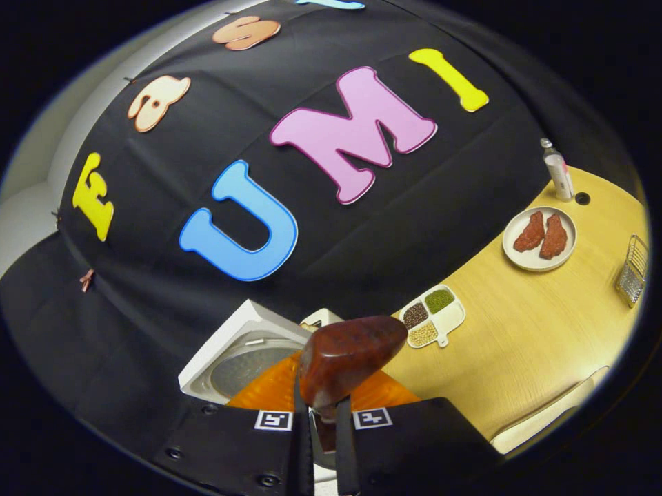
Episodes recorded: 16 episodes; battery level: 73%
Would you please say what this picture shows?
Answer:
A gripper holds a shiny reddish-brown object in front of a table with food items and a black cloth backdrop decorated with colourful letters.
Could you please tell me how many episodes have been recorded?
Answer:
16 episodes have been recorded.
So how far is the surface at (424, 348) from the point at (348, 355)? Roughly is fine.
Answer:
0.48m.
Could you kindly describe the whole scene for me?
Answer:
This is a wide fisheye view from a gripper, which is holding a glossy reddish-brown object between its orange fingers. To the right is a light wooden table with a plate of brown meat-like pieces, a small divided tray, a bottle and a wire rack. A black cloth hangs behind, with large colourful letters including U, M and I.
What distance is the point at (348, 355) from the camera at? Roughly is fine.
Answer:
0.06m.
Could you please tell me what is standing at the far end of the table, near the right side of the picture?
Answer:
A clear bottle with a label
